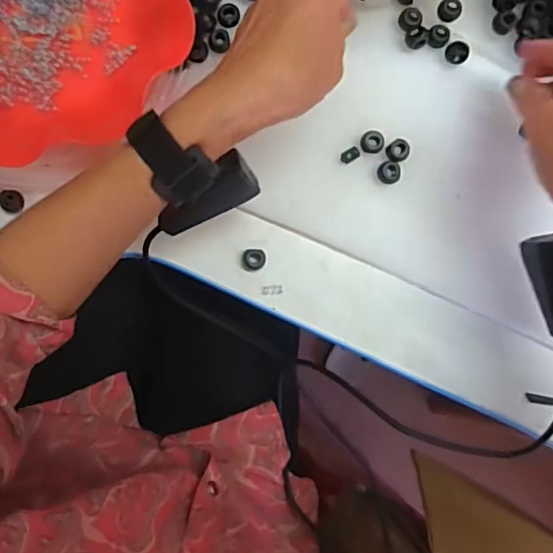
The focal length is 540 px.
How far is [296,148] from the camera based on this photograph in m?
0.424

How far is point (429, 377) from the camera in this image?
45.2 centimetres

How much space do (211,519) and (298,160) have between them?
268mm

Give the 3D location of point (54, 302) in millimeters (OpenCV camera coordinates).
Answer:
(-129, 15, 307)

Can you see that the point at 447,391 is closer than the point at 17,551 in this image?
No

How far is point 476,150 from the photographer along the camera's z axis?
446 mm

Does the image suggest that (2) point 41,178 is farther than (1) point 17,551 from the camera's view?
Yes

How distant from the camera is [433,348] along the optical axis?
45.0 centimetres

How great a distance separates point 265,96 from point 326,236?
15.3 centimetres

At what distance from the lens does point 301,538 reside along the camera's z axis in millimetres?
538

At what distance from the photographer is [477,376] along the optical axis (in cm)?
45.5

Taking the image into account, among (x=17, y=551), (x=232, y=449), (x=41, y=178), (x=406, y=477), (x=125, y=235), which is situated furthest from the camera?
(x=406, y=477)

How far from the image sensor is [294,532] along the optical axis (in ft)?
1.758

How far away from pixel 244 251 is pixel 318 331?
8.6 cm

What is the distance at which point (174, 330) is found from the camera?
0.531m

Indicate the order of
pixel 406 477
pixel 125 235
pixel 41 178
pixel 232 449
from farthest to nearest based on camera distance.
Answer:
pixel 406 477 → pixel 232 449 → pixel 41 178 → pixel 125 235

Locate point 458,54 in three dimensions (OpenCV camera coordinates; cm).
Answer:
(14.2, -17.5, 43.7)

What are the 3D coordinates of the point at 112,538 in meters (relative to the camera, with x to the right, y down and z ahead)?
(-0.093, 0.148, 0.307)

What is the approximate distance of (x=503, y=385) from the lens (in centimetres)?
45.6

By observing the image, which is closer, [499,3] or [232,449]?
[499,3]

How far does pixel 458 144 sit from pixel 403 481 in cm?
36.0

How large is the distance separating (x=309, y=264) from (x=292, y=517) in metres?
0.250

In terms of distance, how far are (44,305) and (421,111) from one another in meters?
0.320
